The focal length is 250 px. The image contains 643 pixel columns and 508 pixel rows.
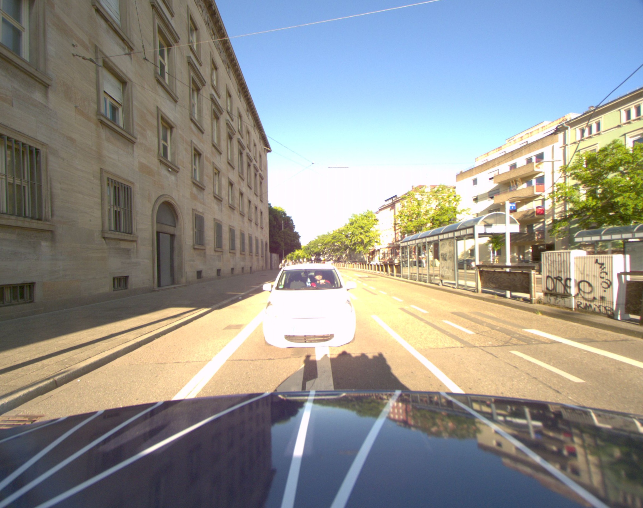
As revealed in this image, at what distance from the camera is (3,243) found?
5.81 metres

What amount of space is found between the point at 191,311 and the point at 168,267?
20.5 feet

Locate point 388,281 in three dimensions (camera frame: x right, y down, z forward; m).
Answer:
(4.56, 1.95, 17.50)

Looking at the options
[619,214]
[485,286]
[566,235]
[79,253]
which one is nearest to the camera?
[79,253]

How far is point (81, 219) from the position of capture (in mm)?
7898

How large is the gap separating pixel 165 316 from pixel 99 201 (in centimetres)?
496

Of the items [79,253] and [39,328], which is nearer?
[39,328]

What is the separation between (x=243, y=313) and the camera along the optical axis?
8.23m

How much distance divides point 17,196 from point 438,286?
1584cm

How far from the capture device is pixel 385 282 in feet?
55.8

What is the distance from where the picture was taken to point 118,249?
9379 millimetres

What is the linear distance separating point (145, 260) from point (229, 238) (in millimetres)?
11061

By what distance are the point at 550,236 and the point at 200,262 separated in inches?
1249

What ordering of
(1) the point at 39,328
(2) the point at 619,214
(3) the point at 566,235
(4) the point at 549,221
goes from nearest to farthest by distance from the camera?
(1) the point at 39,328 < (2) the point at 619,214 < (3) the point at 566,235 < (4) the point at 549,221

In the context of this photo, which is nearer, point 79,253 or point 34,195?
point 34,195

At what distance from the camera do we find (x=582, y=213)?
2422 cm

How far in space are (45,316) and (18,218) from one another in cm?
267

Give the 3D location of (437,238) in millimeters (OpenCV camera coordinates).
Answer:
(5648, -750, 12648)

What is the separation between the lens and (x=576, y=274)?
6.15 m

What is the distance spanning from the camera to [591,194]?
2182cm

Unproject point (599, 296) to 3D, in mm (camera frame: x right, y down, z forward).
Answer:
(5984, 938, 5653)

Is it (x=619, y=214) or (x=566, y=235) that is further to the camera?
(x=566, y=235)

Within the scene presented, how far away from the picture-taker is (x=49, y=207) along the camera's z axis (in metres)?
6.95
